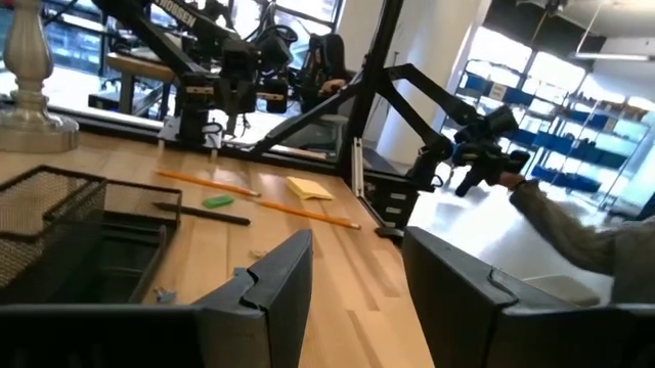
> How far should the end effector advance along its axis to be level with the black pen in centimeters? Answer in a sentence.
It's 32.1 cm.
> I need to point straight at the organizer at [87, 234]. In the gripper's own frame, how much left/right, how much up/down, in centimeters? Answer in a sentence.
Move the gripper 22.5 cm to the left and 8.3 cm down.
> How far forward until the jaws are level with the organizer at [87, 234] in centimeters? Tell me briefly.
About 16.1 cm.
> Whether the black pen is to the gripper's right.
No.
